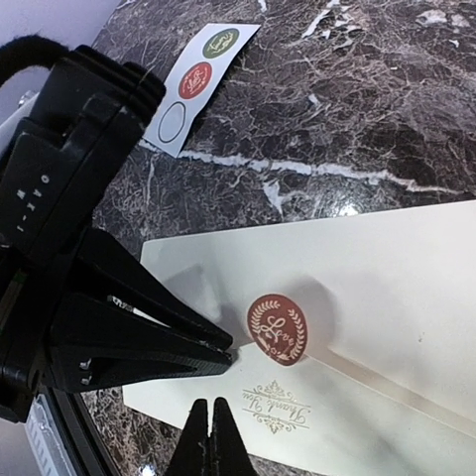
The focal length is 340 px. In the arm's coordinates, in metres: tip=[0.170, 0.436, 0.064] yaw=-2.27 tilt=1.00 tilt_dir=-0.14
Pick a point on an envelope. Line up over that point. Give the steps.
Envelope: at (382, 327)
Where the gripper would land: (289, 393)
Gap right in the picture ≈ 0.041 m
Gap up in the picture ≈ 0.024 m
Picture right, in the arm's axes = (cos(yaw), sin(yaw)) = (cos(-2.27), sin(-2.27)) = (-0.644, -0.765)
Picture up, in the arm's axes = (-sin(yaw), cos(yaw)) = (0.765, -0.644)
Move = gap right × picture right + gap up × picture up = 0.041 × (-0.644, -0.765) + 0.024 × (0.765, -0.644) = (-0.008, -0.047) m
Target = tip + move = (0.170, 0.436) + (-0.008, -0.047) = (0.162, 0.389) m
Distance to move = √((-0.008)² + (-0.047)²) = 0.048 m
Lined up already (within 0.02 m)? 0.048 ≥ 0.02, so no
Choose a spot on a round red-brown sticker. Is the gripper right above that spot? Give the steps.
Round red-brown sticker: at (276, 321)
Where the gripper would land: (289, 393)
Gap right in the picture ≈ 0.002 m
Gap up in the picture ≈ 0.030 m
Picture right, in the arm's axes = (cos(yaw), sin(yaw)) = (cos(-2.27), sin(-2.27)) = (-0.644, -0.765)
Picture up, in the arm's axes = (-sin(yaw), cos(yaw)) = (0.765, -0.644)
Move = gap right × picture right + gap up × picture up = 0.002 × (-0.644, -0.765) + 0.030 × (0.765, -0.644) = (0.022, -0.021) m
Target = tip + move = (0.170, 0.436) + (0.022, -0.021) = (0.192, 0.415) m
Distance to move = √(0.022² + (-0.021)²) = 0.030 m
Lined up (within 0.02 m)? 0.030 ≥ 0.02, so no
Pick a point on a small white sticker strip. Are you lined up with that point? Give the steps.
Small white sticker strip: at (208, 55)
Where the gripper would land: (289, 393)
Gap right in the picture ≈ -0.040 m
Gap up in the picture ≈ 0.222 m
Picture right, in the arm's axes = (cos(yaw), sin(yaw)) = (cos(-2.27), sin(-2.27)) = (-0.644, -0.765)
Picture up, in the arm's axes = (-sin(yaw), cos(yaw)) = (0.765, -0.644)
Move = gap right × picture right + gap up × picture up = -0.040 × (-0.644, -0.765) + 0.222 × (0.765, -0.644) = (0.196, -0.112) m
Target = tip + move = (0.170, 0.436) + (0.196, -0.112) = (0.366, 0.324) m
Distance to move = √(0.196² + (-0.112)²) = 0.226 m
Lined up (within 0.02 m)? 0.226 ≥ 0.02, so no
